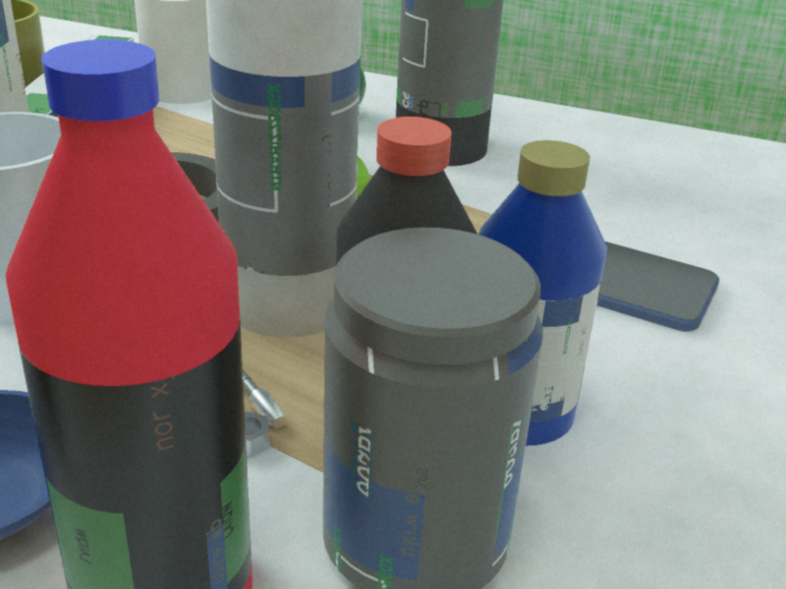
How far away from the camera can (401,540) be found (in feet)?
1.14

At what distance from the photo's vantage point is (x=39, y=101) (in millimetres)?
676

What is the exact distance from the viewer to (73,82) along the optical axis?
0.808 feet

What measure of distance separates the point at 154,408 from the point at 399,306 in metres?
0.09

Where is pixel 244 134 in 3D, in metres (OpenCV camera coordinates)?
(-0.073, -0.079, 0.463)

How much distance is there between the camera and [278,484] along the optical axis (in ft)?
1.40

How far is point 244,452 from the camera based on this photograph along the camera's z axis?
0.33m

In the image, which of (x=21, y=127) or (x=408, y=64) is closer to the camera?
(x=21, y=127)

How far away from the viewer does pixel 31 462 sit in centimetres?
42.3

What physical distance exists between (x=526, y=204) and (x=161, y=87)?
0.50 metres

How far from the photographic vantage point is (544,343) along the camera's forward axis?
0.42 metres

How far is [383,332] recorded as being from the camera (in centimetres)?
30.6

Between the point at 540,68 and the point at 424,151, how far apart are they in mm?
642

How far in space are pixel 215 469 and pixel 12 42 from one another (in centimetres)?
37.9

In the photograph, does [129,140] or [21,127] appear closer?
[129,140]

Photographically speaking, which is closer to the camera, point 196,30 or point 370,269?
point 370,269

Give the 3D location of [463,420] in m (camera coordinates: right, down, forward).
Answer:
(0.024, 0.043, 0.317)
